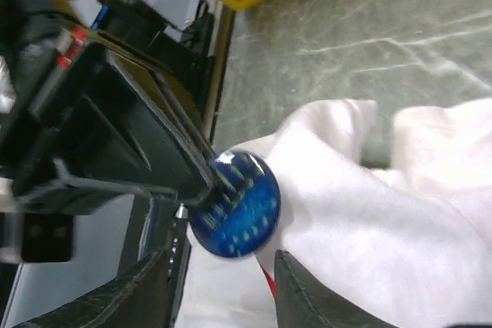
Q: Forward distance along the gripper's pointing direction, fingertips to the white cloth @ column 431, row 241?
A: roughly 0.040 meters
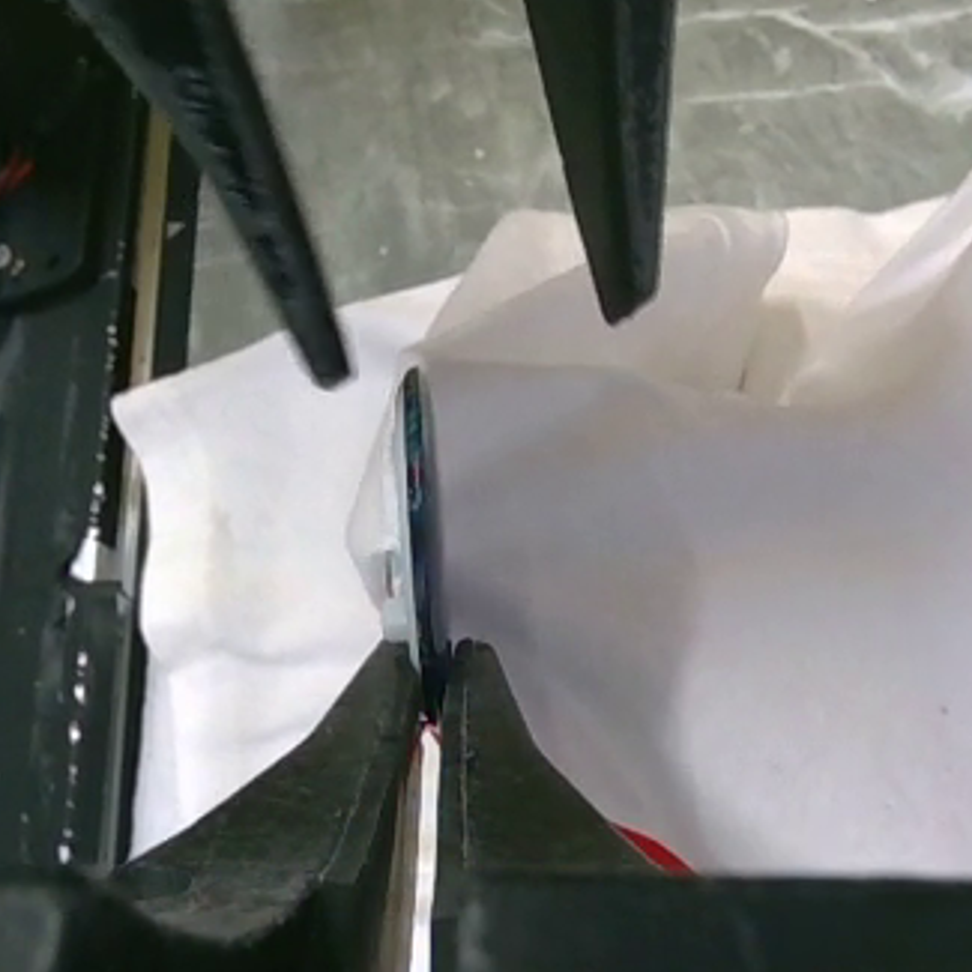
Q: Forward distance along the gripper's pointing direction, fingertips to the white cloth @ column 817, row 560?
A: roughly 0.021 meters
